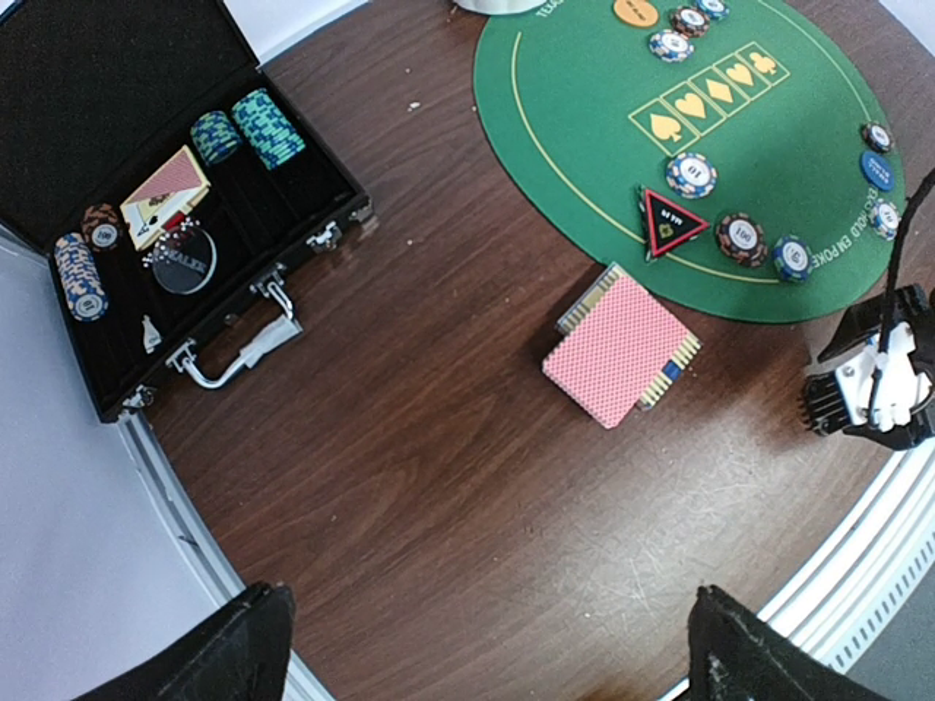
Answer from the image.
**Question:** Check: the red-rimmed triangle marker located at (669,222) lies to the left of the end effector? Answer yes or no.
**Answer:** No

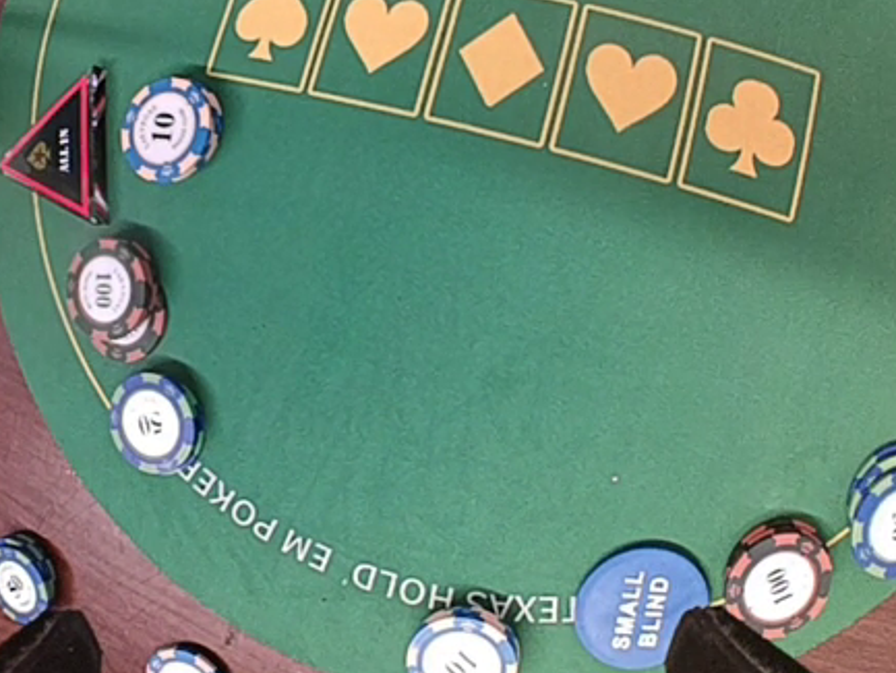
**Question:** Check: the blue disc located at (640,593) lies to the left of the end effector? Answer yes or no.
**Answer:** No

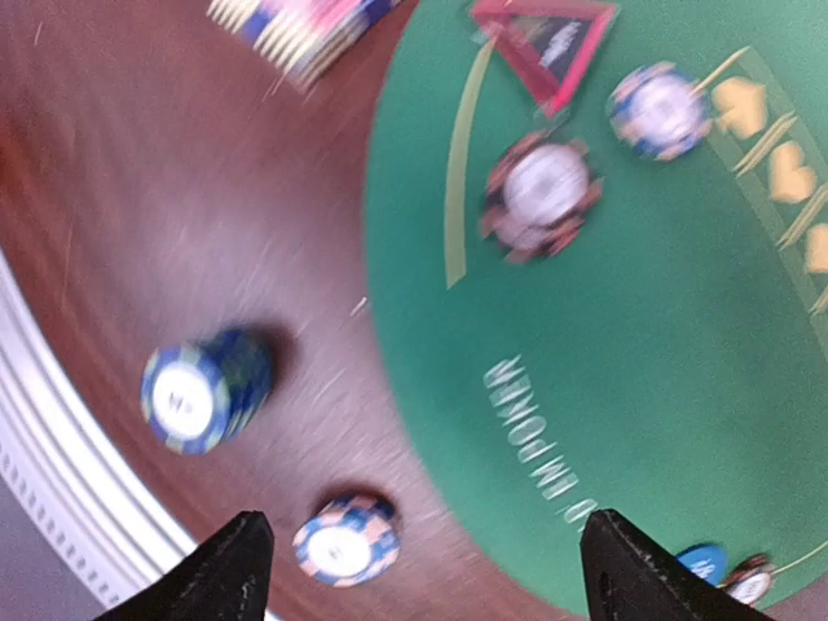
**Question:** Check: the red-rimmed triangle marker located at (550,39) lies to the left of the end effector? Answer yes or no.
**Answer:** No

